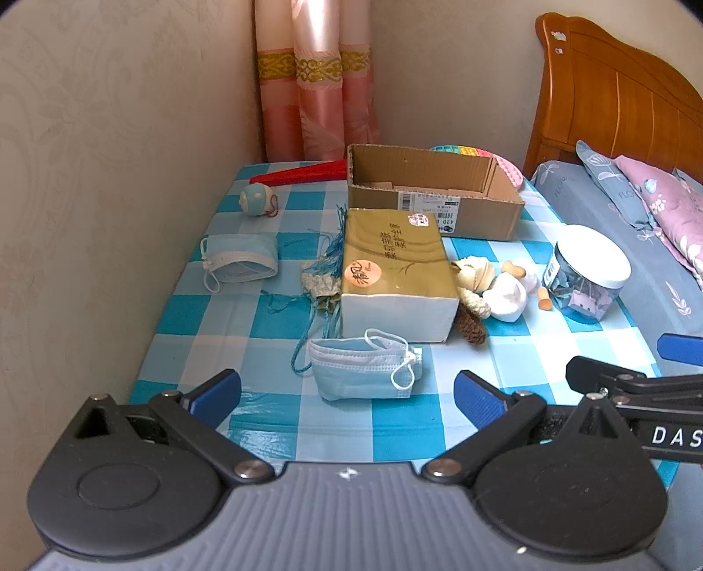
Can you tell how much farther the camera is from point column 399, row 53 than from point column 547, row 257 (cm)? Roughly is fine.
~53 cm

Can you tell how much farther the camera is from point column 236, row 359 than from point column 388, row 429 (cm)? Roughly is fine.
~5 cm

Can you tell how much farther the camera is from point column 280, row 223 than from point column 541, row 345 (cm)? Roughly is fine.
~15 cm

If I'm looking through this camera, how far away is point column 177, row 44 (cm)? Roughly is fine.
~26 cm

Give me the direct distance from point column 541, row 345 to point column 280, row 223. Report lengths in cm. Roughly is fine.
~35 cm

